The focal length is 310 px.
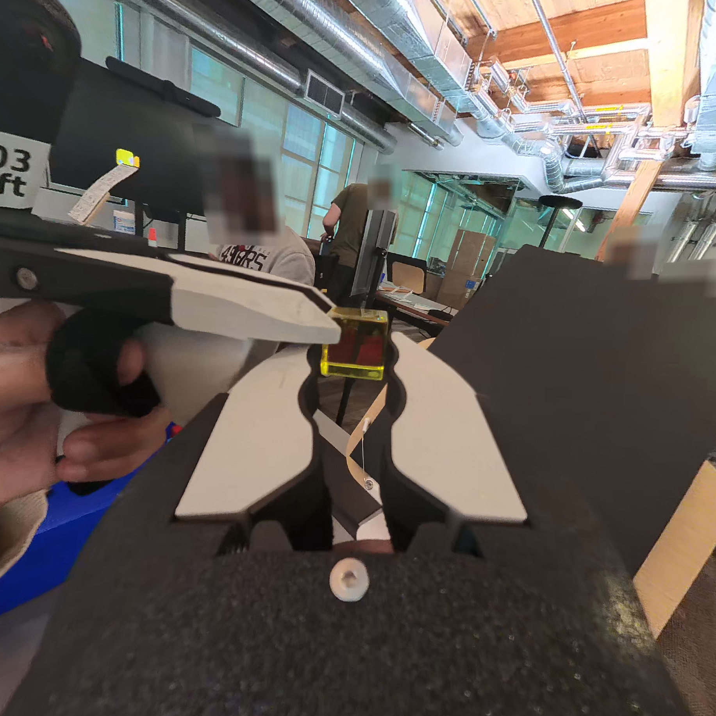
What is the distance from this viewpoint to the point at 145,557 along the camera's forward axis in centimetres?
5.4

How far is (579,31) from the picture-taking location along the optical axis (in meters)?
3.030

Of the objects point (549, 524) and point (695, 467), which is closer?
point (549, 524)

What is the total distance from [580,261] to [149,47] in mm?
5200

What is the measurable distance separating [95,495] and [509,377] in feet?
1.908

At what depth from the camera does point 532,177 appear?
467.9 centimetres

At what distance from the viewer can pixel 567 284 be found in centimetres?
44.4

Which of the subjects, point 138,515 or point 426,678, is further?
point 138,515

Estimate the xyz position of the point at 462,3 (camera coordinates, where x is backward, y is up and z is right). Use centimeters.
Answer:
(-321.5, 353.3, 103.9)

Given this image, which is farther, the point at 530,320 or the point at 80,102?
the point at 80,102

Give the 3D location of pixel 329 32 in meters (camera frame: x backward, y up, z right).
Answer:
(-2.999, 3.049, -0.274)

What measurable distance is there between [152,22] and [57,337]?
211.17 inches

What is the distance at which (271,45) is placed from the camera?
13.573 ft

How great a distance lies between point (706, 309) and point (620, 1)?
169.98 inches

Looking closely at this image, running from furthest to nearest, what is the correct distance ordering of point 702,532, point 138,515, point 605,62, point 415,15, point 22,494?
point 605,62 → point 415,15 → point 702,532 → point 22,494 → point 138,515

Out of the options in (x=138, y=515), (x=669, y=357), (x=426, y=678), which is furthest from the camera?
(x=669, y=357)

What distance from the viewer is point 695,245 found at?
185.96 inches

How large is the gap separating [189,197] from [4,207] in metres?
3.891

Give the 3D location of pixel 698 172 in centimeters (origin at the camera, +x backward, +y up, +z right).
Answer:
(-364.5, 208.4, 383.1)

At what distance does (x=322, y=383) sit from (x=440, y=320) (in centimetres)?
101.3

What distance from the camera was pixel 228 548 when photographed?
0.194 ft

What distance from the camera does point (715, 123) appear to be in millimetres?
2656

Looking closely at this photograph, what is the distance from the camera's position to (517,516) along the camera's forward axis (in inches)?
2.45
